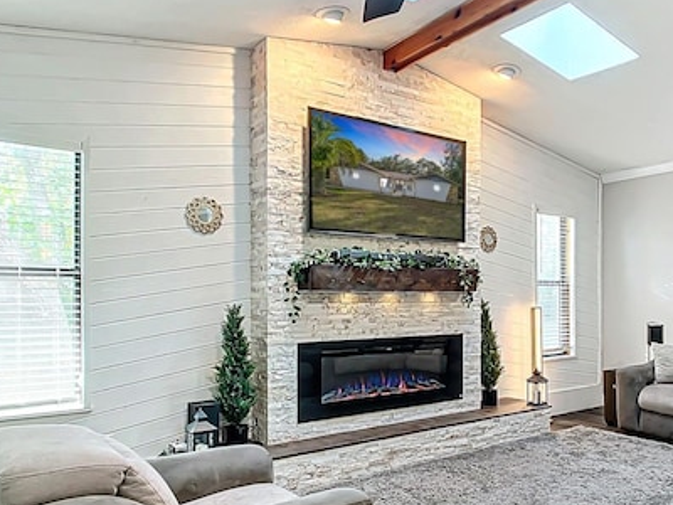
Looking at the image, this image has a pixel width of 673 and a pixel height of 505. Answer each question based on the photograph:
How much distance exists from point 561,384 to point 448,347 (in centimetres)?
209

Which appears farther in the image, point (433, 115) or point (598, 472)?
point (433, 115)

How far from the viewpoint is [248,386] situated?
14.7 feet

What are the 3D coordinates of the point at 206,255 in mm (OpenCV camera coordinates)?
(-945, 23, 4632)

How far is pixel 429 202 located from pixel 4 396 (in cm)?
342

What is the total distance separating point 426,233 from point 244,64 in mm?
1998

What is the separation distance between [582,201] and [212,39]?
465 centimetres

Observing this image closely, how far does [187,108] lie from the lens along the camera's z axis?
4.60m

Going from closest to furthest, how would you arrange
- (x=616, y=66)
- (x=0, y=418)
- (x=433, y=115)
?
(x=0, y=418)
(x=616, y=66)
(x=433, y=115)

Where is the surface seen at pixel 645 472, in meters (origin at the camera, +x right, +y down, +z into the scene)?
(2.31, 1.64, 4.36)

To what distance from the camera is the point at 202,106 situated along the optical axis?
4.67 meters

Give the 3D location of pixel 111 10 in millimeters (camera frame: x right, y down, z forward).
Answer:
(-1333, -1445, 3889)

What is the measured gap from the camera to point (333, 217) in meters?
4.85

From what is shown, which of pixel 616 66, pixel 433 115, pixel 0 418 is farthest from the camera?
pixel 433 115

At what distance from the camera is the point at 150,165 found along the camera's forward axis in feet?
14.5

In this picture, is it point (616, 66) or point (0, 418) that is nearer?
point (0, 418)

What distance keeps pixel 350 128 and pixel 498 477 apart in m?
2.88

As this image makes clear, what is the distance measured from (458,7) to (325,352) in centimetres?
268

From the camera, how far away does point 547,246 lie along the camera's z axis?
22.3 feet

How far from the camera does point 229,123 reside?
4.79m

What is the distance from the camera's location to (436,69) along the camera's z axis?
5.37m

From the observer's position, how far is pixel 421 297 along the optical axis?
5.29 m
